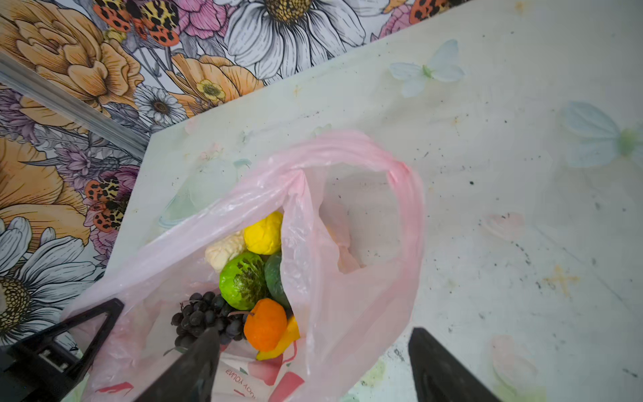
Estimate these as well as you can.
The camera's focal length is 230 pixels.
I want to know how far the surface at (177, 204) is from the surface at (523, 295). ~0.624 m.
distance from camera to the surface at (94, 88)? ~0.560 m.
What distance separates the surface at (442, 227) from the surface at (94, 88)? ~0.819 m.
Answer this for the image: the surface at (335, 32) closer to the camera than the surface at (479, 107)? (yes/no) No.
From the camera's point of view, which is nearer: the surface at (523, 295) or the surface at (524, 37)? The surface at (523, 295).
1 m: is the surface at (177, 204) farther than that from the camera? (yes/no) No.
How far does the camera sit from the surface at (442, 227)? ~0.281 m.
